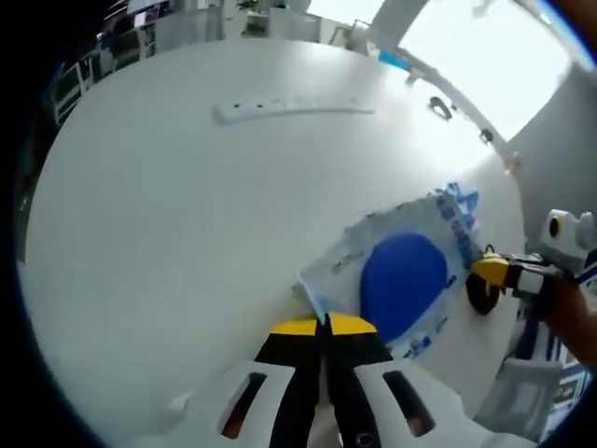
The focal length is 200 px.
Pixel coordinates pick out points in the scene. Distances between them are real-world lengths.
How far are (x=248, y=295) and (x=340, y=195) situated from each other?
137 millimetres

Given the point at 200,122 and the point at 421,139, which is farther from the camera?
the point at 421,139

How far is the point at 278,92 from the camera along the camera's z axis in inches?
10.75

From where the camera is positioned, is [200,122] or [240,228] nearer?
[240,228]

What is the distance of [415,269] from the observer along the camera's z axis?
150 millimetres

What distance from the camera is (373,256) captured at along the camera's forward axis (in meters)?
0.143

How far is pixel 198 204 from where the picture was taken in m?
0.156

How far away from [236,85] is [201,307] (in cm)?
34.1

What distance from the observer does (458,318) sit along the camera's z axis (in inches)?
7.64

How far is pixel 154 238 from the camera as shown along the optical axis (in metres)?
0.129

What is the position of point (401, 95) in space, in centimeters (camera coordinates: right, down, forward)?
(27.7, -44.1, 49.8)

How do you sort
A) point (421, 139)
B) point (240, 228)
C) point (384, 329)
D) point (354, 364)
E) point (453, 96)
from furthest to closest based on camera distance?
point (453, 96) > point (421, 139) > point (240, 228) > point (384, 329) > point (354, 364)

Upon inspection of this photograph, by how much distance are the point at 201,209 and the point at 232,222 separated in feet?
0.108

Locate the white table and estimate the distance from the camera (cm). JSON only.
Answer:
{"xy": [187, 205], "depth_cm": 15.2}

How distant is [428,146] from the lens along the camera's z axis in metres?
0.365

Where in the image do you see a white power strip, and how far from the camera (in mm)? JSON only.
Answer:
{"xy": [294, 107], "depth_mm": 262}

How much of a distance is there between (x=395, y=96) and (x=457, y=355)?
636 millimetres

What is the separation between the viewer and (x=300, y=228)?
17.9 cm

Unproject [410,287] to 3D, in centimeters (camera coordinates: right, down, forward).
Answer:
(7.6, 4.6, 14.4)
